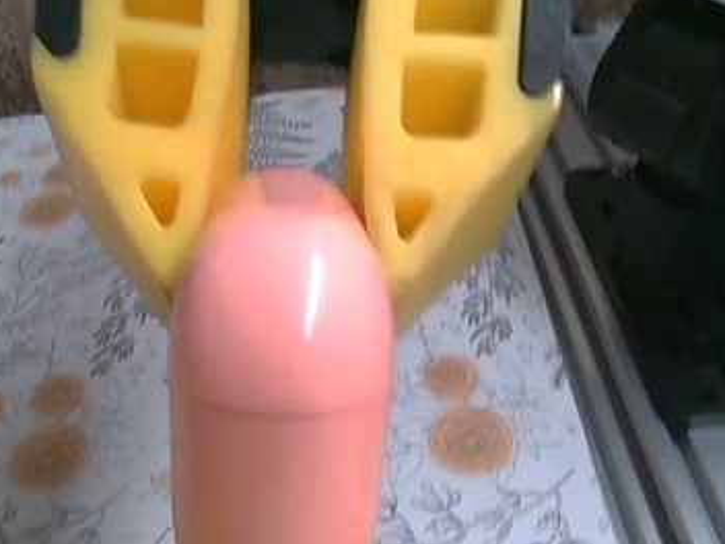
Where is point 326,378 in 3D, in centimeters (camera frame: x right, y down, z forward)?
(-0.3, 0.9, 6.8)

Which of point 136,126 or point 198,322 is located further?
point 136,126

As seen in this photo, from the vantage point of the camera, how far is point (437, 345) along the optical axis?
0.421 metres

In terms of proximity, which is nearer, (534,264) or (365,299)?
(365,299)

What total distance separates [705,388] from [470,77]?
0.318m

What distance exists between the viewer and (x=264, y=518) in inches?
2.74

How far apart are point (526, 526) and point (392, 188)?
27.2 centimetres

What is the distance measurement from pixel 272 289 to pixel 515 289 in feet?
1.294

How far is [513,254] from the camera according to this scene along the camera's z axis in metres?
0.474

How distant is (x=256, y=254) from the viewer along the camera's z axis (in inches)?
2.79

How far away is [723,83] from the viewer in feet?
1.094

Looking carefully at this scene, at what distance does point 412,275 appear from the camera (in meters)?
0.100

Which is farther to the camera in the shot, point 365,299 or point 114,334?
point 114,334

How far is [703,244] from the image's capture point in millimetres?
402

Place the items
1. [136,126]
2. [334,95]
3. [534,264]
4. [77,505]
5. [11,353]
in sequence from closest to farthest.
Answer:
[136,126]
[77,505]
[11,353]
[534,264]
[334,95]

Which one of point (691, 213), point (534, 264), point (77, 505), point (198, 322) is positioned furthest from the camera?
point (534, 264)

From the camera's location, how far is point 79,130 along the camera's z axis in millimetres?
99

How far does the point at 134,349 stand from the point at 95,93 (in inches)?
13.67

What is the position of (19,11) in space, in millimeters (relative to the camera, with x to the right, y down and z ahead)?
(-275, -209, 639)

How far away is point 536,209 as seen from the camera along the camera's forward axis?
0.509 metres

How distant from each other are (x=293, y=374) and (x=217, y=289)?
10 millimetres

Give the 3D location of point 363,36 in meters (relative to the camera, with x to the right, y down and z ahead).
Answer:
(0.000, -0.031, 0.109)

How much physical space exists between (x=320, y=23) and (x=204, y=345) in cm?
10.7
